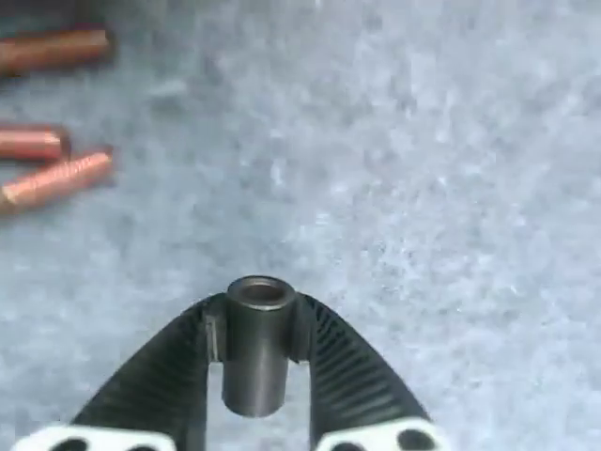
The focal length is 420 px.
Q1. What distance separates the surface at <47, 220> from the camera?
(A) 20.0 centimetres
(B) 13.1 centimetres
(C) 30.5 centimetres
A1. B

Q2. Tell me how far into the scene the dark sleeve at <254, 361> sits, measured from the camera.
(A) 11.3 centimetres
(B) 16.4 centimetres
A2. A

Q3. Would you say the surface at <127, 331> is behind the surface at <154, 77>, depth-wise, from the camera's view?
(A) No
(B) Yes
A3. B

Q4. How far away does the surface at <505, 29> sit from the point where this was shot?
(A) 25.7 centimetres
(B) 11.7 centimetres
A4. B

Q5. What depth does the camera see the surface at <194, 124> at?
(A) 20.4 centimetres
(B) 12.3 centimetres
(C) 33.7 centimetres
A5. B

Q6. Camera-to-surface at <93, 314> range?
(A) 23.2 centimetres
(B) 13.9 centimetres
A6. B

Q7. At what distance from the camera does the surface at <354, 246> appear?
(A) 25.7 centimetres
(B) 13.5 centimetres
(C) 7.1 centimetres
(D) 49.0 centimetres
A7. B

